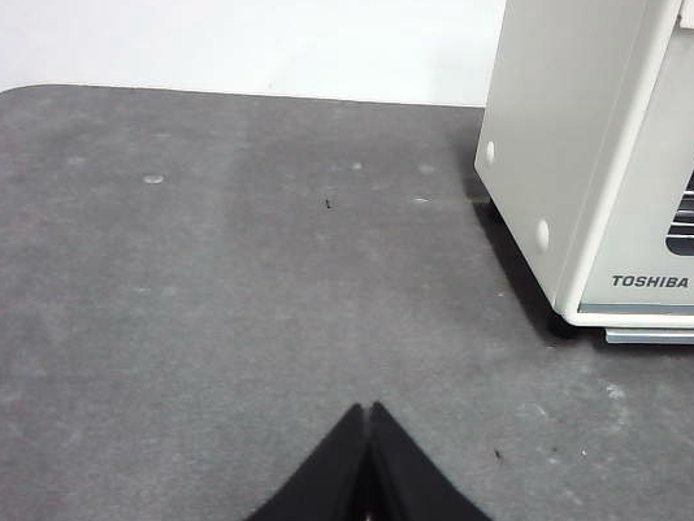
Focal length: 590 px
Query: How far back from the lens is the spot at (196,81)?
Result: 69.6 centimeters
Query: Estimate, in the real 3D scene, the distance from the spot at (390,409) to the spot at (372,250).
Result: 15.4 centimeters
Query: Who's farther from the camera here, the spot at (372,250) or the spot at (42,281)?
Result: The spot at (372,250)
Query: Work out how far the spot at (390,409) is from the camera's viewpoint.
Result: 28.8 centimeters
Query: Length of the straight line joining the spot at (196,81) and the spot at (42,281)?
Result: 40.0 centimeters
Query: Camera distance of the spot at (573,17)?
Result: 30.3 centimeters
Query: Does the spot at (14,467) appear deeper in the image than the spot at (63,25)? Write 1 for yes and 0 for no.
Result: 0
